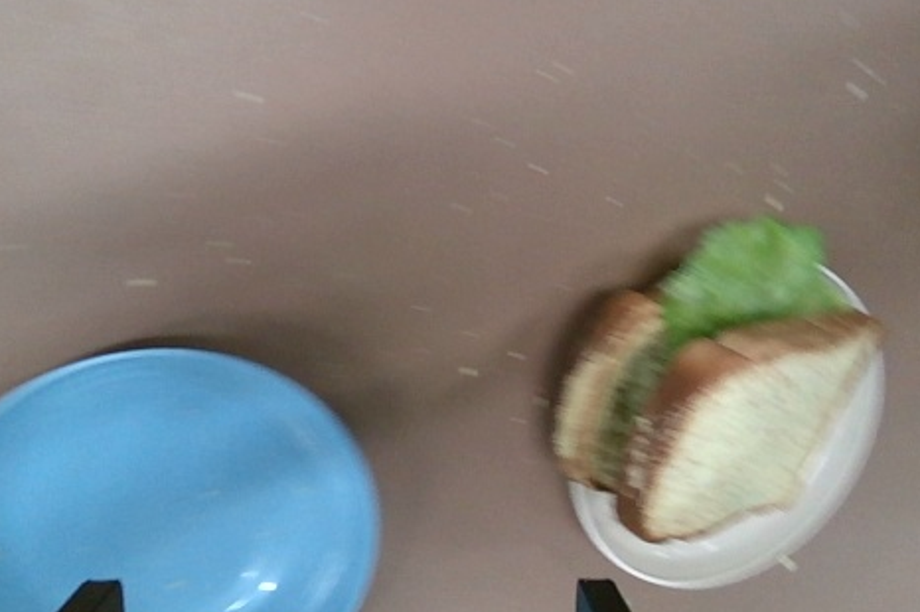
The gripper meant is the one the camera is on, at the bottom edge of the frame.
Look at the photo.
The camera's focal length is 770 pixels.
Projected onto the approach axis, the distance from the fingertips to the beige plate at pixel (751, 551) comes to 11.4 inches.
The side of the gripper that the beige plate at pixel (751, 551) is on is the right.
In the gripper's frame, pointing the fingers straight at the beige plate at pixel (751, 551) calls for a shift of 8.8 inches to the right and 4.4 inches down.
